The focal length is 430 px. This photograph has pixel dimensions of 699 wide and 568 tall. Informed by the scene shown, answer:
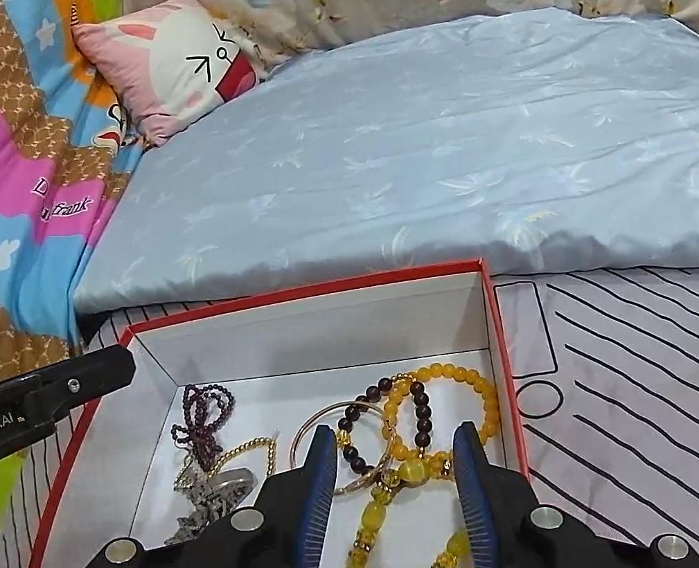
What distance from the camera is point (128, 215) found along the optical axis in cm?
50.9

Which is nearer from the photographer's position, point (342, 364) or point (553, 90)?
point (342, 364)

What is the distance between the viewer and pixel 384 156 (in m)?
0.401

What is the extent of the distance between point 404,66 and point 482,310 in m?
0.617

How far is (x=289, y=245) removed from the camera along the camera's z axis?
0.323 metres

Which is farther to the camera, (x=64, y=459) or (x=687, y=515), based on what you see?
(x=64, y=459)

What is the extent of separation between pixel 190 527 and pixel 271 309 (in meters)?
0.132

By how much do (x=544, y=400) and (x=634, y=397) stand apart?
0.166 feet

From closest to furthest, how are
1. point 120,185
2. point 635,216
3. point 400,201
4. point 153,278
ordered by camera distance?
point 635,216
point 400,201
point 153,278
point 120,185

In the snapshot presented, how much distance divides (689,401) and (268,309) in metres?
0.238

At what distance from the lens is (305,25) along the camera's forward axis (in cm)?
90.6

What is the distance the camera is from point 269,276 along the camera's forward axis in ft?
1.040

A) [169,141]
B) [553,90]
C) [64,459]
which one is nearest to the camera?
[64,459]

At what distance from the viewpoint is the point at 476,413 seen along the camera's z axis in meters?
0.208

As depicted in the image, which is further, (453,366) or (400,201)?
(400,201)

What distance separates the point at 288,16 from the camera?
2.915 ft

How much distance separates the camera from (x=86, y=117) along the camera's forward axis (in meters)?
0.667

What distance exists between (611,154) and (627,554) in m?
0.339

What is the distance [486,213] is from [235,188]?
10.84 inches

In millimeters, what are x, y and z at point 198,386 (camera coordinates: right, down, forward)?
(-110, 71, 289)

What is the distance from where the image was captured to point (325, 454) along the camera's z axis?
102 millimetres

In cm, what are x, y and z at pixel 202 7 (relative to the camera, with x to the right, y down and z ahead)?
(-38.5, -70.6, 87.7)

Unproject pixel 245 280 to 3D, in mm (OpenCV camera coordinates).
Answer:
(-80, -3, 326)
